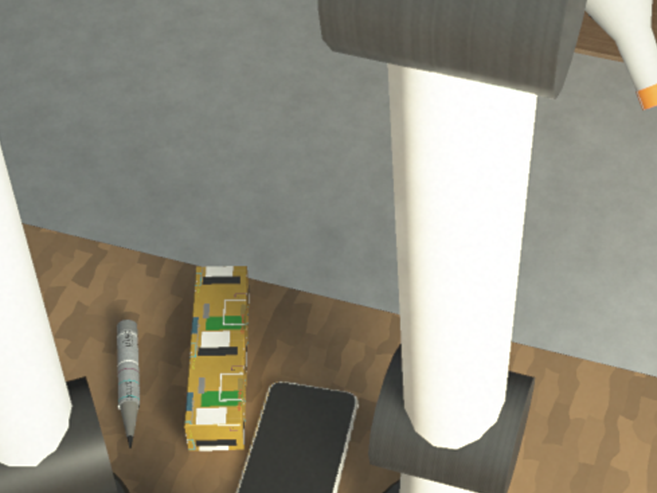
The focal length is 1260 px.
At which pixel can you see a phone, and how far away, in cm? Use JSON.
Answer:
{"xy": [293, 466], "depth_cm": 101.7}

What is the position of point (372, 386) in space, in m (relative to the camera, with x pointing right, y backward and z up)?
(0.038, -1.082, -0.120)

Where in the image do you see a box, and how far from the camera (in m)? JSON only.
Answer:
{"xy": [218, 359], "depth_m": 1.058}

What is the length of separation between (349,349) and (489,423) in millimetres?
330

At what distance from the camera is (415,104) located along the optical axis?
0.53 meters

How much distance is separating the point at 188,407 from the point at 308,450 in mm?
103

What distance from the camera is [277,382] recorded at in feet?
3.53

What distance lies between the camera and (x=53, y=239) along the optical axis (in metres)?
1.21

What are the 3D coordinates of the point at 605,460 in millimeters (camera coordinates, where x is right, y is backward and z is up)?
(229, -1026, -177)

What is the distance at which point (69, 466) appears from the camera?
85.5 cm

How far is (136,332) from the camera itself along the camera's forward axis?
1111mm

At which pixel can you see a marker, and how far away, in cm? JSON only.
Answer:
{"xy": [128, 375], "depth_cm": 107.2}

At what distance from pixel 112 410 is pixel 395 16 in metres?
0.67

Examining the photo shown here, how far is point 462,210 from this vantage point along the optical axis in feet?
1.89

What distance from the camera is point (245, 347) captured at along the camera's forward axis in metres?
1.08

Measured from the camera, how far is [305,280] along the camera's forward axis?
2.40 meters
